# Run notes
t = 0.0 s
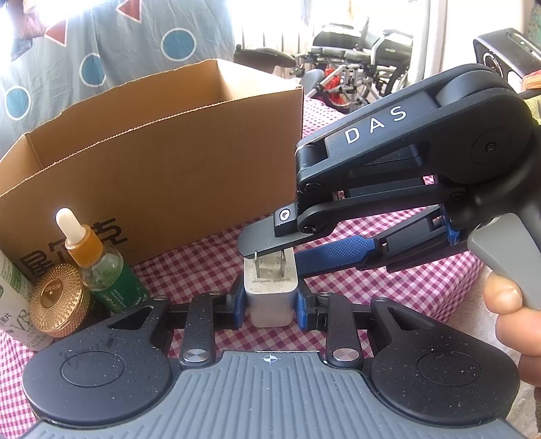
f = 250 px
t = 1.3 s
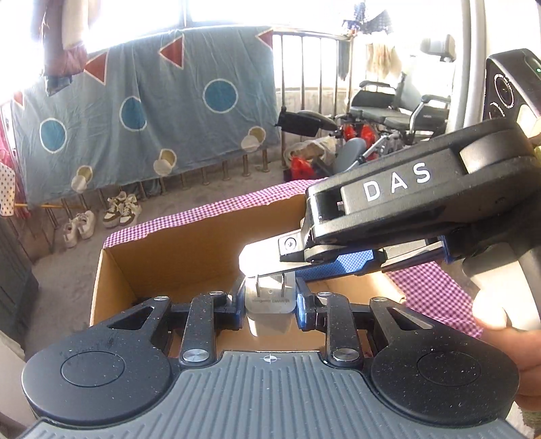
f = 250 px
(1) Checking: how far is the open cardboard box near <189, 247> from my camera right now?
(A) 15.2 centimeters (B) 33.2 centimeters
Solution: (B) 33.2 centimeters
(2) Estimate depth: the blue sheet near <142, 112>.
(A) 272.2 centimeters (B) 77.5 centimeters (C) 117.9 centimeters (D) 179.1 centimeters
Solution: (C) 117.9 centimeters
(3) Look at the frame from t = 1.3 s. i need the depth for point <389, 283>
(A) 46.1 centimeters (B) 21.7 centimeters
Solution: (B) 21.7 centimeters
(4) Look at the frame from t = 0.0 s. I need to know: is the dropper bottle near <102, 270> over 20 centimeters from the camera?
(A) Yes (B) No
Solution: (B) No
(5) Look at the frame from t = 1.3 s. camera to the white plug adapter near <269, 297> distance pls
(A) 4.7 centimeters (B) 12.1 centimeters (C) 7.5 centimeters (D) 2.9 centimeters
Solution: (B) 12.1 centimeters
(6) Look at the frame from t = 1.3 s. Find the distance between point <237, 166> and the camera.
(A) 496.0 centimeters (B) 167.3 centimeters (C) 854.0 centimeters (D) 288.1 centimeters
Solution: (B) 167.3 centimeters
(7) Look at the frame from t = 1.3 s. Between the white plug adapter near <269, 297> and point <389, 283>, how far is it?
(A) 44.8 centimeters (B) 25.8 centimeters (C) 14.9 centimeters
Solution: (C) 14.9 centimeters
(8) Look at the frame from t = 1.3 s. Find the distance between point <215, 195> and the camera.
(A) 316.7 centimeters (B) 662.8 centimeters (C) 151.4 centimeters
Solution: (C) 151.4 centimeters
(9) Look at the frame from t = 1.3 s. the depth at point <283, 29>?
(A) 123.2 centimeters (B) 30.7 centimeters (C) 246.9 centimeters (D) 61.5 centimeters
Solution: (A) 123.2 centimeters
